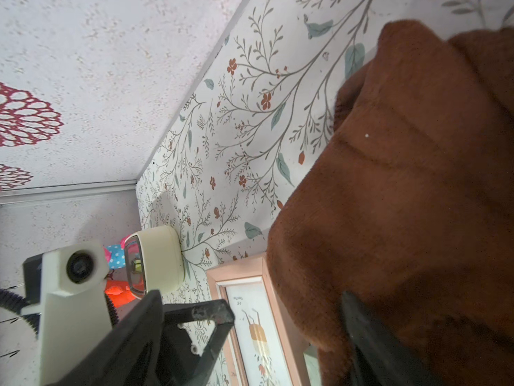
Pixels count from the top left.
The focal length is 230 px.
1. What's the left-right and up-down distance between where the gripper is pointing and the brown cloth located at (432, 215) in centimeters? No need to be exact.
The sideways and vertical offset from the gripper's axis to the brown cloth is 8 cm right and 3 cm up.
2. Find the depth of the brown cloth. (Unit: centimeters) No need to be exact.
The brown cloth has a depth from the camera of 10 cm.
